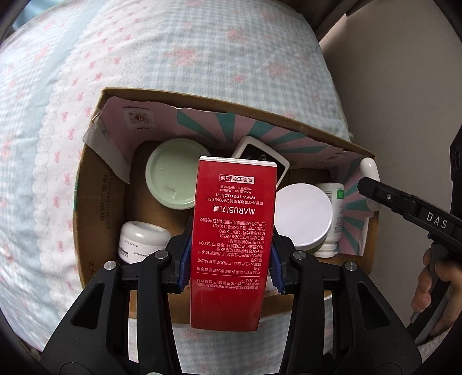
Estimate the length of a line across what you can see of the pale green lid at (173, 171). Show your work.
Actual size ≈ 6.7 cm
Edge pixels: (163, 205), (184, 138)
Apparent size = √((184 − 163)² + (205 − 138)²) = 70 px
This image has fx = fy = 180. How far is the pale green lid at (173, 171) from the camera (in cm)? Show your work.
Distance from the camera = focal length × actual size ÷ apparent size = 180 × 6.7 ÷ 70 = 17.2 cm
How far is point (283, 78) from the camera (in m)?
0.279
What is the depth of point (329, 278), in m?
0.062
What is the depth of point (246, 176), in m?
0.085
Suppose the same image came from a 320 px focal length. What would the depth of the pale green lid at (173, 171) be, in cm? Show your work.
Distance from the camera = focal length × actual size ÷ apparent size = 320 × 6.7 ÷ 70 = 30.6 cm
